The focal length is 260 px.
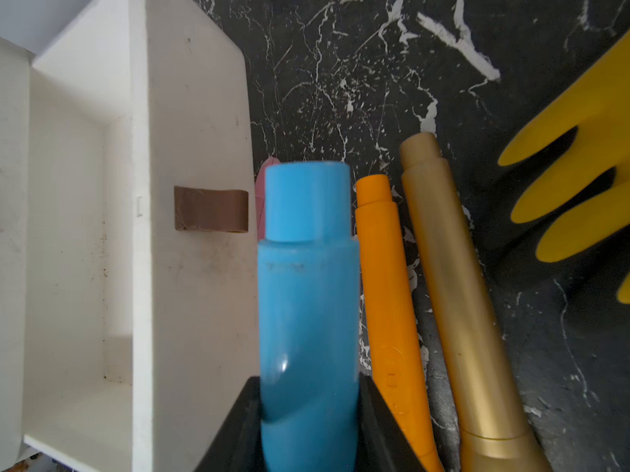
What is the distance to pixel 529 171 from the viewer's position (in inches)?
6.60

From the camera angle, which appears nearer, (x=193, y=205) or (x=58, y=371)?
(x=193, y=205)

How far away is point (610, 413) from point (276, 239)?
0.21 meters

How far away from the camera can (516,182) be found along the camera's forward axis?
173 millimetres

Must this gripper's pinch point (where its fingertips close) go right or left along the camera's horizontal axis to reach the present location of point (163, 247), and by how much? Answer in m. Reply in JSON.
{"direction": "left", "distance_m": 0.072}

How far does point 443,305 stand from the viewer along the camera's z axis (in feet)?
0.54

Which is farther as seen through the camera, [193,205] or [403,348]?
[403,348]

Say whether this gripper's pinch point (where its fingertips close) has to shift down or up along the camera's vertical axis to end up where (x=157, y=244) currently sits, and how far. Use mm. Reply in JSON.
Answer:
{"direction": "up", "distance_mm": 48}

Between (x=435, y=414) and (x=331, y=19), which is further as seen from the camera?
(x=331, y=19)

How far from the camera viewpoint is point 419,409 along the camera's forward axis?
16.8 cm

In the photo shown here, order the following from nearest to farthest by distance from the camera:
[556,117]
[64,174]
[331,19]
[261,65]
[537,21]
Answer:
[556,117] → [537,21] → [64,174] → [331,19] → [261,65]

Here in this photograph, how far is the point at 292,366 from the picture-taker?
0.07m

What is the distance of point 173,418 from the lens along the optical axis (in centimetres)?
12.2

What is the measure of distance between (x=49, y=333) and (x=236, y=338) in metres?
0.15

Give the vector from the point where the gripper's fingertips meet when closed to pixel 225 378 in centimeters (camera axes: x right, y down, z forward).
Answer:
(-5.2, 2.5, 5.8)

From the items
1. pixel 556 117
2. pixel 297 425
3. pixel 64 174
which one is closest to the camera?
pixel 297 425

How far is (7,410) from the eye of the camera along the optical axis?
0.16 meters

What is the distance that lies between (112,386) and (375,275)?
22.8 centimetres

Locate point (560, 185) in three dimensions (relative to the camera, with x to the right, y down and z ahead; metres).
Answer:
(0.133, -0.026, 0.145)

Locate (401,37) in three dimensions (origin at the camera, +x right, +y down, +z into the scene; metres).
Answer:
(0.069, -0.149, 0.215)

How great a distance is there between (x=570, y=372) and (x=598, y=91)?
147 mm

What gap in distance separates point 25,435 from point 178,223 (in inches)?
6.95

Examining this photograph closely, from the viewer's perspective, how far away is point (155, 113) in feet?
0.43

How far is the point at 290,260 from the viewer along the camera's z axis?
0.223 ft

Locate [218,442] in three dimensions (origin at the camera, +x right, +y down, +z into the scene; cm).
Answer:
(-2.3, 4.7, 6.3)

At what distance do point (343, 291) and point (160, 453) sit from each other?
0.380 feet

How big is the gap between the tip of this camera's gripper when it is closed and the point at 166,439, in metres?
0.08
